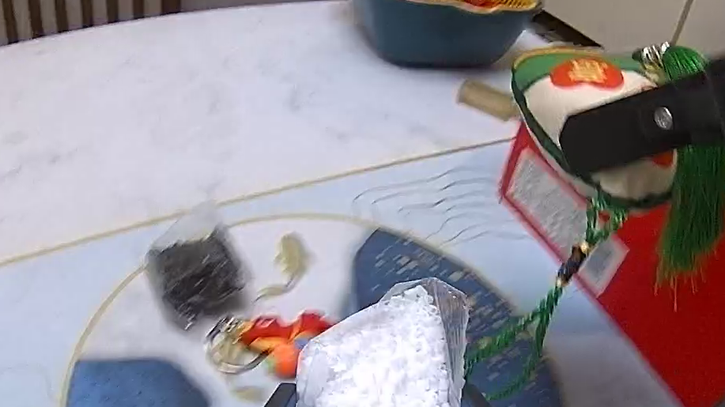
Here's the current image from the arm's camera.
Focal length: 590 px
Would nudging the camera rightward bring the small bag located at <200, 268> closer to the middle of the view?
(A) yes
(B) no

B

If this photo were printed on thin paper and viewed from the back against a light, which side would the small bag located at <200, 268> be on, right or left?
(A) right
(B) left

A

